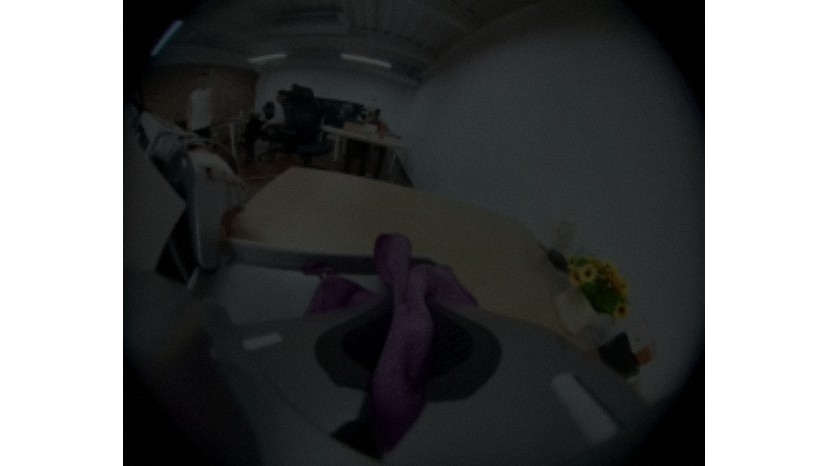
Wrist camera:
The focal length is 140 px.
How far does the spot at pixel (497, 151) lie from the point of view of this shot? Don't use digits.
eight hundred nine millimetres
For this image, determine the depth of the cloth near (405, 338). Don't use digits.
sixty-seven millimetres
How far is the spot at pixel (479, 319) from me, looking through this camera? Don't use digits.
sixty-three millimetres
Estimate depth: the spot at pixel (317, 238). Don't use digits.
one hundred fifty-five millimetres
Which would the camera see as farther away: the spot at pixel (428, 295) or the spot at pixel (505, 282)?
the spot at pixel (505, 282)
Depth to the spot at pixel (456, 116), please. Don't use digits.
one thousand two hundred forty-seven millimetres
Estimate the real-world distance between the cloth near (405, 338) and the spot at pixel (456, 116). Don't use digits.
one thousand eight hundred sixty-four millimetres
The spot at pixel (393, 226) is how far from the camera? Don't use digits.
two hundred thirty millimetres
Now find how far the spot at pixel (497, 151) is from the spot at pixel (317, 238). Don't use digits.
one thousand one hundred thirty-three millimetres
